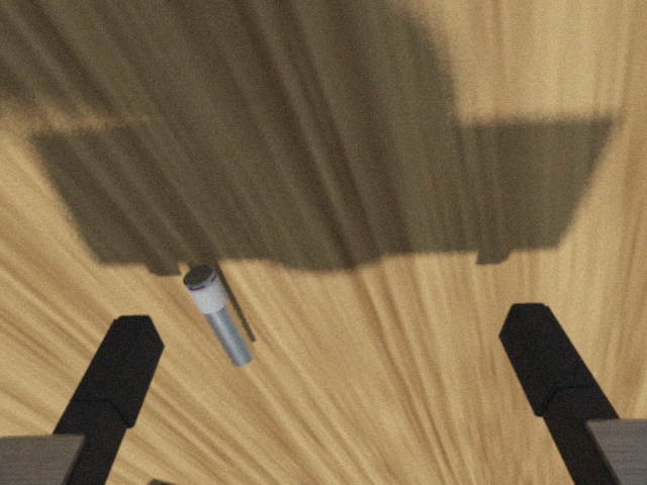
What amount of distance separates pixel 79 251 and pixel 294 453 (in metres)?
0.160

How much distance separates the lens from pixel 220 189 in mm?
108

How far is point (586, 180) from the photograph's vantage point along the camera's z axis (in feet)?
0.354

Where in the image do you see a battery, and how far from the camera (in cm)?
[219, 313], 12.5 cm

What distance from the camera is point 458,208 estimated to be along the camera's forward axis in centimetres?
11.3

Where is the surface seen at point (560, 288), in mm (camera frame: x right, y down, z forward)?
(86, 17, 135)

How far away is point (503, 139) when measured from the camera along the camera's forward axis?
0.100 metres

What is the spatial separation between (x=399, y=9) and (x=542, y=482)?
0.951 ft

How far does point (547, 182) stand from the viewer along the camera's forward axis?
0.108 metres

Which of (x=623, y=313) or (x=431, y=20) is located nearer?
(x=431, y=20)

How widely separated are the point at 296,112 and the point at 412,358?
0.113 meters

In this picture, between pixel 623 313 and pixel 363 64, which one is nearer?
pixel 363 64

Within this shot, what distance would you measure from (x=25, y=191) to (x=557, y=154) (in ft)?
0.494

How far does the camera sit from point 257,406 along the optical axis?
0.180 m

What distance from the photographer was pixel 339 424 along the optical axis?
19.2cm

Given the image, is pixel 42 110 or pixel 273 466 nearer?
pixel 42 110

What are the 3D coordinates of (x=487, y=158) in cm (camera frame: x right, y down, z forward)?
(4.6, -2.3, 10.3)

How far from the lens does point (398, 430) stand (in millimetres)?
197
